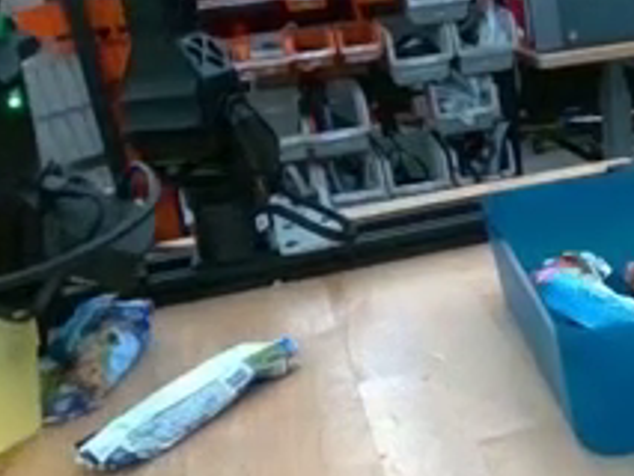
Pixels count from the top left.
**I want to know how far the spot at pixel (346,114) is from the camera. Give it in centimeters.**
221.4

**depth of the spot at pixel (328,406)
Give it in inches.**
21.4

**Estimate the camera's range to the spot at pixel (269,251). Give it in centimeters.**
77.7

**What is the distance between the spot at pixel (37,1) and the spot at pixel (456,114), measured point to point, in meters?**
1.107

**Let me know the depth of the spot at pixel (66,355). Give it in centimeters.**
62.3

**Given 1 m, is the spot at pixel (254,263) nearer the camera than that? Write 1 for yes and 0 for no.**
1

